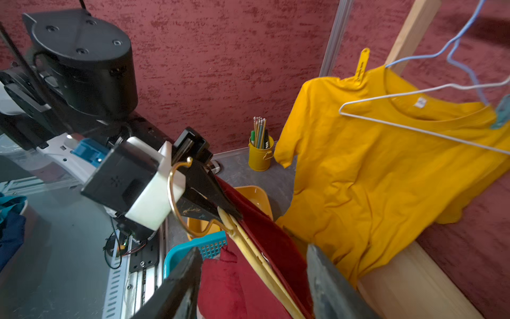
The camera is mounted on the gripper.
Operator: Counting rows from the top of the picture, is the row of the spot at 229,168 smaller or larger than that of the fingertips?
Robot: smaller
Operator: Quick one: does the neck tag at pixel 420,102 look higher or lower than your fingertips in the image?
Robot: higher
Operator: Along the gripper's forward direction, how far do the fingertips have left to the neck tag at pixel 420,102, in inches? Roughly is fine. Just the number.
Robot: 11
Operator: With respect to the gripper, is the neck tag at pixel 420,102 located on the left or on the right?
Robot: right
